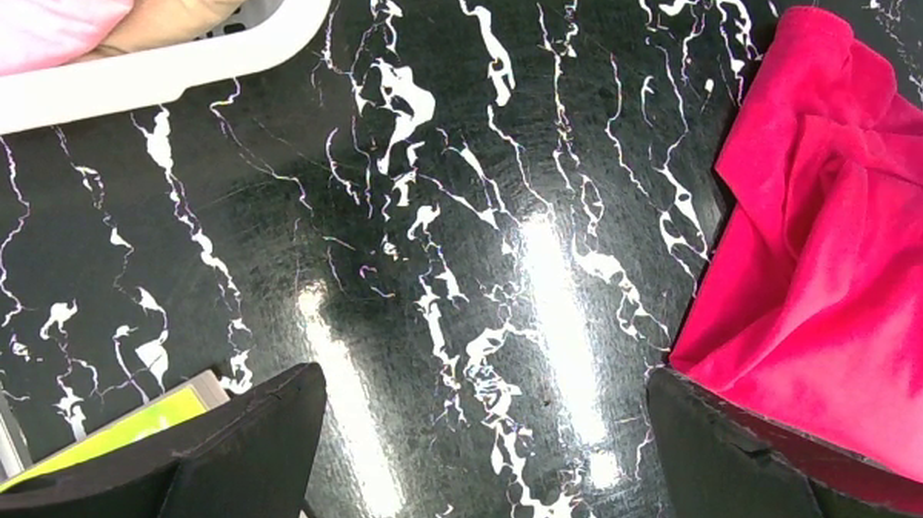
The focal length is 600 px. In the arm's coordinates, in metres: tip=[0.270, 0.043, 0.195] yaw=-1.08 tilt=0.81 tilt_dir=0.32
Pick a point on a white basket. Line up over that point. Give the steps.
White basket: pixel (282, 17)
Spot straight below the gripper: (432, 320)
Offset right in the image ≈ -0.061 m
Offset up in the image ≈ 0.115 m
Image right, in the arm's axes = (cos(yaw), sin(yaw)) = (cos(-1.08), sin(-1.08)) = (0.471, -0.882)
Image up, in the arm's axes = (-sin(yaw), cos(yaw)) = (0.882, 0.471)
Move = offset right · image right + offset up · image up = -0.061 · (0.471, -0.882) + 0.115 · (0.882, 0.471) = (0.073, 0.108) m
Goal = tip + move = (0.270, 0.043) + (0.073, 0.108) = (0.343, 0.151) m
Length of the move = √(0.073² + 0.108²) = 0.130 m
Already lined up (within 0.02 m)? 0.130 ≥ 0.02, so no
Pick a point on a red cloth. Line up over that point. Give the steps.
Red cloth: pixel (828, 325)
Spot straight below the gripper: (432, 320)
Offset right in the image ≈ 0.221 m
Offset up in the image ≈ -0.001 m
Image right, in the arm's axes = (cos(yaw), sin(yaw)) = (cos(-1.08), sin(-1.08)) = (0.471, -0.882)
Image up, in the arm's axes = (-sin(yaw), cos(yaw)) = (0.882, 0.471)
Move = offset right · image right + offset up · image up = 0.221 · (0.471, -0.882) + (-0.001) · (0.882, 0.471) = (0.103, -0.195) m
Goal = tip + move = (0.270, 0.043) + (0.103, -0.195) = (0.373, -0.152) m
Length of the move = √(0.103² + (-0.195)²) = 0.221 m
Already lined up (within 0.02 m)? 0.221 ≥ 0.02, so no
